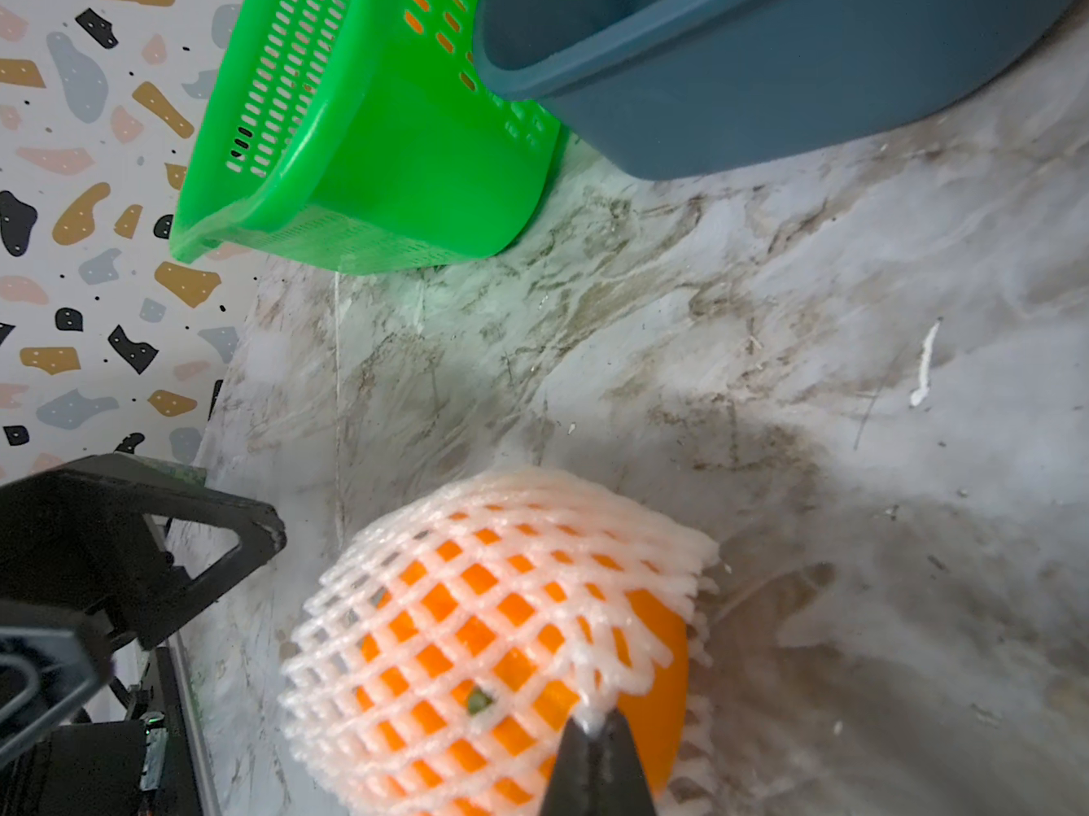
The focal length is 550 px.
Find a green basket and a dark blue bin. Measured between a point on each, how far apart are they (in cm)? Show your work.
Green basket: at (360, 162), depth ≈ 18.1 cm
Dark blue bin: at (702, 63), depth ≈ 12.8 cm
Difference across the image ≈ 10.3 cm
Depth difference = 18.1 − 12.8 = 5.3 cm
Total distance = √(difference across the image² + depth difference²) = √(10.3² + 5.3²) = 11.6 cm
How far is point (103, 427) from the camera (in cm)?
56.6
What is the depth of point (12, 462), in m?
0.529
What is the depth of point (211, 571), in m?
0.190
